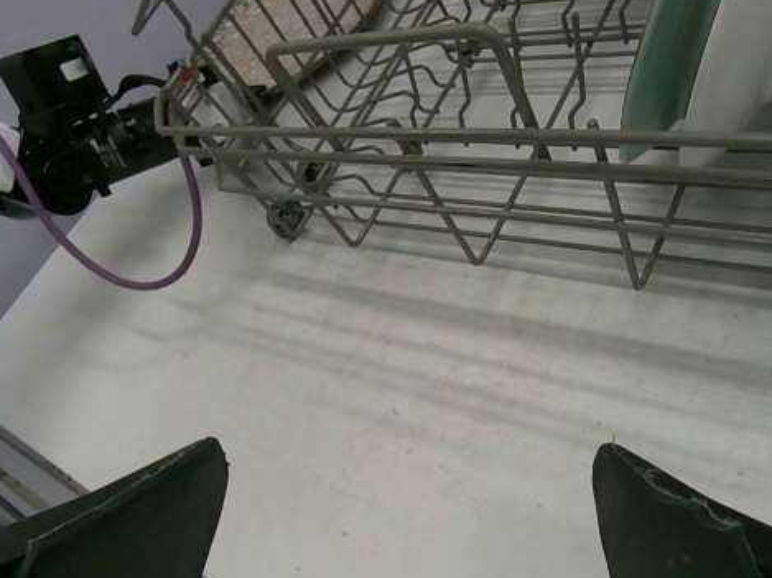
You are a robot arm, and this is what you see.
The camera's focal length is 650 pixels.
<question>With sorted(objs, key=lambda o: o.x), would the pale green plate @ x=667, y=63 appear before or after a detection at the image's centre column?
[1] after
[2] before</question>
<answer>1</answer>
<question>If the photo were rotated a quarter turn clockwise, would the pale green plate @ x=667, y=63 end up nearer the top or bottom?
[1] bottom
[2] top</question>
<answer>1</answer>
